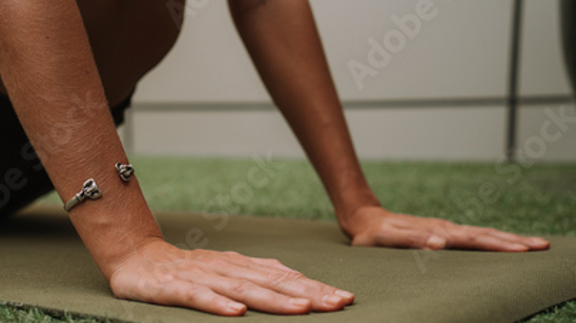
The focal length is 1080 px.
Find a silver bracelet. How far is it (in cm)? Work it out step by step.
Pixel: (94, 188)
Opposite edges: (64, 207), (131, 167)
Apparent size = √((131 - 64)² + (207 - 167)²) = 78 px
True size ≈ 5.6 cm
Depth = focal length × true size / apparent size = 1080 × 5.6 / 78 = 77.5 cm
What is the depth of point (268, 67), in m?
1.056
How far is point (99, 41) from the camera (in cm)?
95.9
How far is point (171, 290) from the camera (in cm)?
75.0
